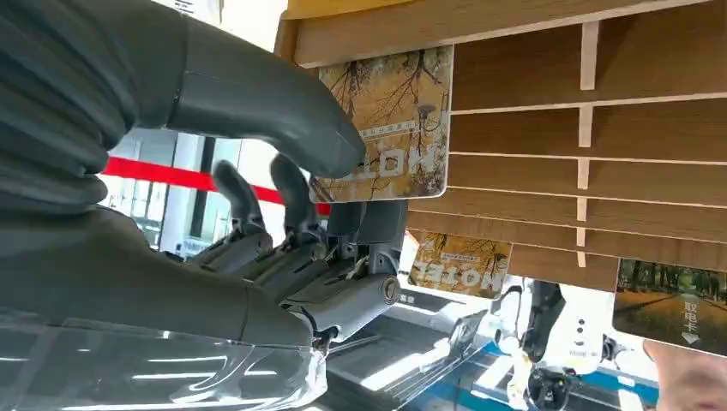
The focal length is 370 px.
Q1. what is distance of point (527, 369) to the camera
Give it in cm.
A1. 191.9 centimeters.

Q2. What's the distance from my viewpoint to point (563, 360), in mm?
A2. 1775 millimeters.

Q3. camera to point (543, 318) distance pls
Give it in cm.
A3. 185.7 centimeters.

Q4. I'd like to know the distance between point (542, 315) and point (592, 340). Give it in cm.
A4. 23.8 centimeters.

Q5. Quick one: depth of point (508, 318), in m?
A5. 1.866 meters.

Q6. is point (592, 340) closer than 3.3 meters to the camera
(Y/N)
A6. Y.

